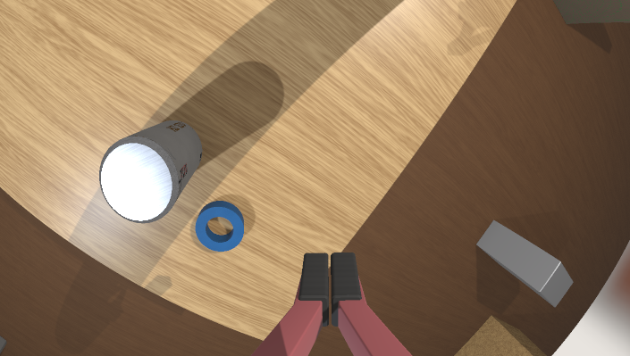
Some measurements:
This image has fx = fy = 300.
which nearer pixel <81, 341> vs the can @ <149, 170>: can @ <149, 170>
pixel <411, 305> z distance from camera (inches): 58.5
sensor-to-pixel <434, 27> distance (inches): 12.7
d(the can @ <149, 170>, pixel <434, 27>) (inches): 13.7
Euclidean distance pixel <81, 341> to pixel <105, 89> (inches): 67.0
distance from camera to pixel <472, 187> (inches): 53.0
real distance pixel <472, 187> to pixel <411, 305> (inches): 28.3
